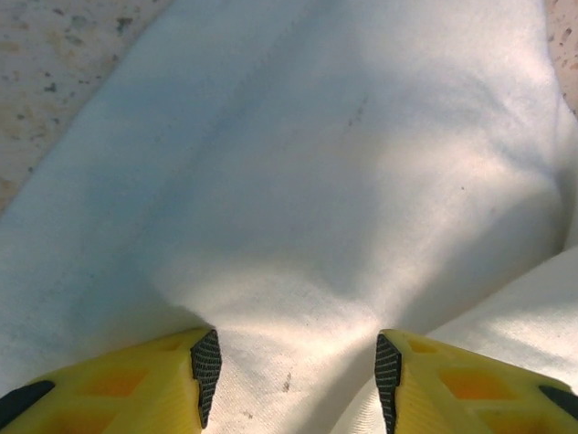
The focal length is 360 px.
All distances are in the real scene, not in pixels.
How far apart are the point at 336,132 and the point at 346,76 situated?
1.3cm

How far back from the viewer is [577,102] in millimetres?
122

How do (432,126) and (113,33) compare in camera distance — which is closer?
(113,33)

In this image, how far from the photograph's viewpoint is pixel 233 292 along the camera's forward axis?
8.6 centimetres

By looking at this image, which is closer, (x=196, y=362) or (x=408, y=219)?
(x=196, y=362)

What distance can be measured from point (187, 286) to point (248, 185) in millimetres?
27

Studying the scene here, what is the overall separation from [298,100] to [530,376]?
7.1cm

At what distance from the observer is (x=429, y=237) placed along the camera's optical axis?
3.98 inches

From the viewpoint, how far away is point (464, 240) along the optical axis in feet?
0.345

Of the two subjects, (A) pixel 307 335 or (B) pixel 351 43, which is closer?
(B) pixel 351 43

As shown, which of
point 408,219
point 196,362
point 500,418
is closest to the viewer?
point 500,418

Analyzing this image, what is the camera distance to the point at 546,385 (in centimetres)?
6.2

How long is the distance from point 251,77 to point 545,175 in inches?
3.80

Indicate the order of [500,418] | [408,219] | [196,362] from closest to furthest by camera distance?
[500,418] → [196,362] → [408,219]

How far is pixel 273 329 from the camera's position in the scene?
0.096m

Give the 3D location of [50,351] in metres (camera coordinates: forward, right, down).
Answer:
(0.076, -0.052, 0.029)

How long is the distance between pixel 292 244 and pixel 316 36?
4.8 centimetres

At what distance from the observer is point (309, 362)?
0.103m

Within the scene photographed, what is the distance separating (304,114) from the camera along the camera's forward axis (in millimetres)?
81

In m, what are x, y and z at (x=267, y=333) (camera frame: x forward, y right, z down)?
(0.096, -0.006, 0.031)

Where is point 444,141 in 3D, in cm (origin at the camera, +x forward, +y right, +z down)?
(9.4, 4.1, -2.0)

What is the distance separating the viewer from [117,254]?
2.94 inches

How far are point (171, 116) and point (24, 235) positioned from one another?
0.038 metres
